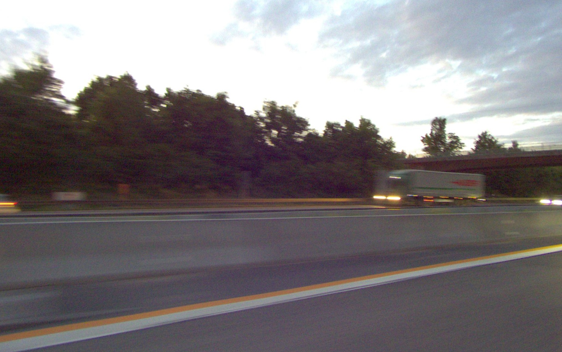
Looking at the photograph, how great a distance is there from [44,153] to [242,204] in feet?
59.2

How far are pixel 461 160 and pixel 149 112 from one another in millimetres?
49828

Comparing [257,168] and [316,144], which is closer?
[257,168]

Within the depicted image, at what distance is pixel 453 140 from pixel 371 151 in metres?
34.8

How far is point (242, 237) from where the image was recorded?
6.00m

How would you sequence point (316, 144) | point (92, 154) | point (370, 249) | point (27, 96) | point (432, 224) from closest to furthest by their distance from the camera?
point (370, 249)
point (432, 224)
point (27, 96)
point (92, 154)
point (316, 144)

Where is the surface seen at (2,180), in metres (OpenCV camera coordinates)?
(-23.22, 0.35, 26.85)

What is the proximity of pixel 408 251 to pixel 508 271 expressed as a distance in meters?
1.99

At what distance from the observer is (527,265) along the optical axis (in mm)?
6962

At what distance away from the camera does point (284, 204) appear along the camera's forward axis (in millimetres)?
37991

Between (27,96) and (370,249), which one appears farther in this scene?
(27,96)

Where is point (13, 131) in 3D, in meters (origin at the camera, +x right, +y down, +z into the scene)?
(-22.74, -3.64, 27.57)

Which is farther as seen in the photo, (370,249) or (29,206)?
(29,206)

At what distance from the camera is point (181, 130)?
40843mm

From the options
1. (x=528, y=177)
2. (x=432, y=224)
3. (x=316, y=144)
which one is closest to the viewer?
(x=432, y=224)

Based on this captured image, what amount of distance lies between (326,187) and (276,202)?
10.6m

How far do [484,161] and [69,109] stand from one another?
59508 millimetres

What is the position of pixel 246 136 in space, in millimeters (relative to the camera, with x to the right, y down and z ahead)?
(-4866, -5246, 46252)

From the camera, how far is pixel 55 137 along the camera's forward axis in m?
27.6

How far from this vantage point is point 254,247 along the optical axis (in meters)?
6.10

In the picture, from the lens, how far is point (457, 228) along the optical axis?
9.43 meters

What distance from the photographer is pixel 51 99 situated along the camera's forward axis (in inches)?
1359

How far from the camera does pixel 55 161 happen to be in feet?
92.0
